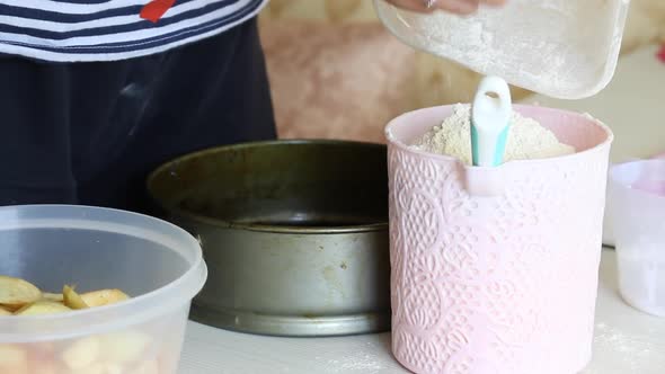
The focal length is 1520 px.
Question: Along the viewing direction, how far away is the point at (61, 272)?
A) 1.000 m
B) 0.614 m
C) 0.232 m
D) 0.378 m
Answer: A) 1.000 m

Question: Please give distance of the teal plastic spoon at pixel (490, 122) from the sliced apple at pixel (104, 297).
A) 0.404 m
B) 0.165 m
C) 0.258 m
D) 0.632 m
Answer: C) 0.258 m

Question: Quick one: depth of the teal plastic spoon at pixel (490, 122)?
A) 0.908 m
B) 0.538 m
Answer: A) 0.908 m

Question: Tell me how far into the scene the sliced apple at pixel (104, 297) sits, measured from the camera.
A) 0.429 m
B) 0.926 m
C) 1.360 m
D) 0.630 m
Answer: B) 0.926 m

Question: What's the distance to the point at (45, 23) from the camera position?
A) 0.727 m
B) 1.053 m
Answer: B) 1.053 m

